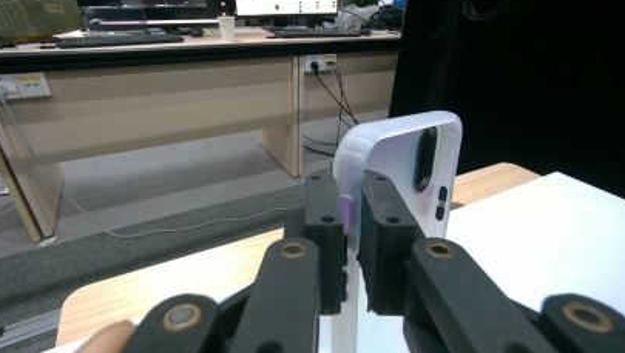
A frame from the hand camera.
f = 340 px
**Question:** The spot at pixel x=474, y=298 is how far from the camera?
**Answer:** Around 2.3 inches.

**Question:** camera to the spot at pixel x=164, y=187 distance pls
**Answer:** Somewhere near 59.6 inches.

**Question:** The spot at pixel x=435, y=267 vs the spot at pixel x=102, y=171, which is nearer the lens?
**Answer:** The spot at pixel x=435, y=267 is in front.

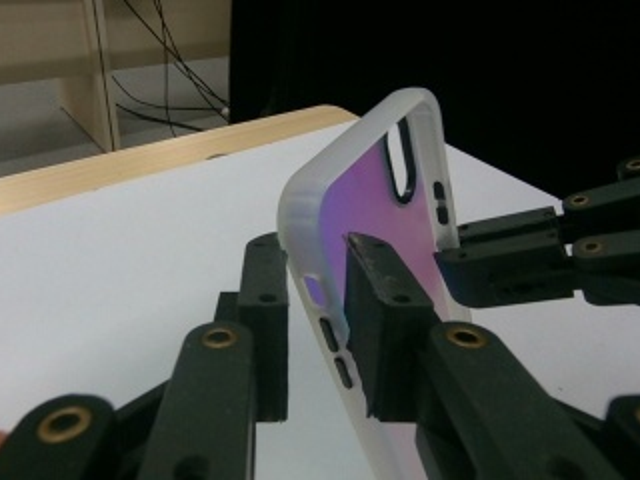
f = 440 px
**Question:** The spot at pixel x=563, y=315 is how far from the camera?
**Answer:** Around 12.5 inches.

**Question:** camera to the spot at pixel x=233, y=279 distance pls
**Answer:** Somewhere near 14.5 inches.

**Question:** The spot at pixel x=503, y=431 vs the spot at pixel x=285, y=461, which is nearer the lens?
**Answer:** The spot at pixel x=503, y=431 is in front.

